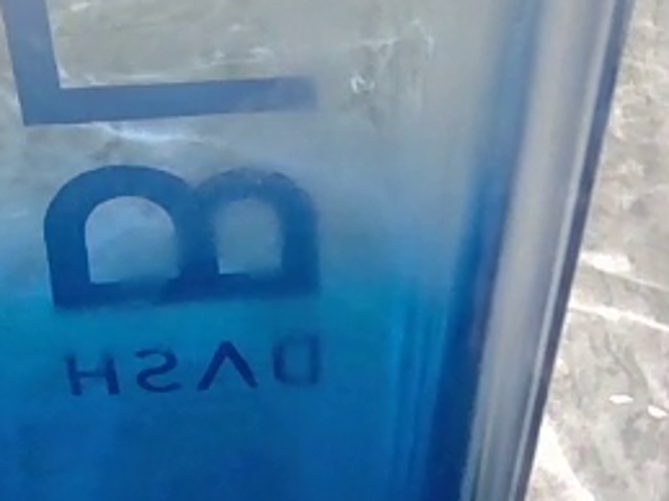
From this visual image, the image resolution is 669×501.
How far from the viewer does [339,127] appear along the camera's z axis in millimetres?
65

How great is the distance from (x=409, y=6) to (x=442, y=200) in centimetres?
1.2

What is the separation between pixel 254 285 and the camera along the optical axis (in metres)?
0.069

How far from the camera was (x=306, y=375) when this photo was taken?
7.3 centimetres

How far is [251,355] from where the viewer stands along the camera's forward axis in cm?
7.1

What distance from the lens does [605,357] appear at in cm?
28.2

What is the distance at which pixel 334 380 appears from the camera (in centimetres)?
7.3

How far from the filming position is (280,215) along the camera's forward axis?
6.7cm

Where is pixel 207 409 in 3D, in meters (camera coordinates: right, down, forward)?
(-0.008, 0.010, 0.073)

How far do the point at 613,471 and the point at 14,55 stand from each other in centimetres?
23.3

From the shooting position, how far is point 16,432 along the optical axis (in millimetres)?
73

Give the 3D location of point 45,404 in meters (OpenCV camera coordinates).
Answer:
(-0.019, 0.010, 0.071)

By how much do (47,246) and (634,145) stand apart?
0.856ft

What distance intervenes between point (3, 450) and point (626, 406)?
22.4 centimetres

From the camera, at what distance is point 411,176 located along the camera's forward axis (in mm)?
67

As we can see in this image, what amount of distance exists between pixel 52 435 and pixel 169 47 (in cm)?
2.7

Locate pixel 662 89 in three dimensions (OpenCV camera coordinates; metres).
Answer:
(0.086, -0.042, 0.315)
